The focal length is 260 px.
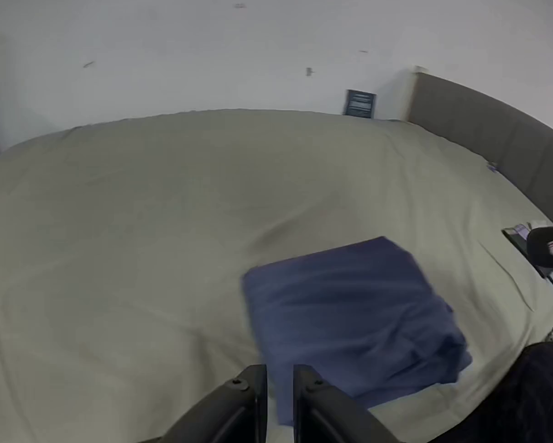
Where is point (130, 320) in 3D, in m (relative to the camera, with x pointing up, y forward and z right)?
(-0.102, 0.238, -0.159)

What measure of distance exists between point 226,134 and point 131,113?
2.050 feet

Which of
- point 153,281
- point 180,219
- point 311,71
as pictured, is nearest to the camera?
point 153,281

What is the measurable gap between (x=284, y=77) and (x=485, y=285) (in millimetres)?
1131

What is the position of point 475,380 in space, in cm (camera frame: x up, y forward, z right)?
(-18.4, 21.0, 24.3)

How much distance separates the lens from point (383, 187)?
54.7 cm

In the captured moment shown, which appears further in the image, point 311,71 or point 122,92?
point 311,71

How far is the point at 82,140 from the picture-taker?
27.48 inches

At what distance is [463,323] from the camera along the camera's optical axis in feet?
0.91

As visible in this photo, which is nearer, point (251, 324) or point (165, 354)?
point (165, 354)

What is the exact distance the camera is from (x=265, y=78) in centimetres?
108.1

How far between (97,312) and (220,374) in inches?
6.38

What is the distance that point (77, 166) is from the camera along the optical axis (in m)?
0.53

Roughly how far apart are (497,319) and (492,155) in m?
0.84

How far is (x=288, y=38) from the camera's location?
0.99m

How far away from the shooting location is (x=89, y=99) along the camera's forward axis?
34.99 inches

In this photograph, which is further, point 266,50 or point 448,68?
point 448,68

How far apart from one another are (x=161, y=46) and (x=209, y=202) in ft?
3.01

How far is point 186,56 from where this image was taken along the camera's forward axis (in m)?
0.93

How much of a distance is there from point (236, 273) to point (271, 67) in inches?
42.22

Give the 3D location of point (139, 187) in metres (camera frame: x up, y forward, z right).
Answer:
(0.070, 0.450, -0.259)

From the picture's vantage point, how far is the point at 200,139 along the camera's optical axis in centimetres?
68.0

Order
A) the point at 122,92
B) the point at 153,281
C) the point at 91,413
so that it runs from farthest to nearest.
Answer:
the point at 122,92, the point at 153,281, the point at 91,413
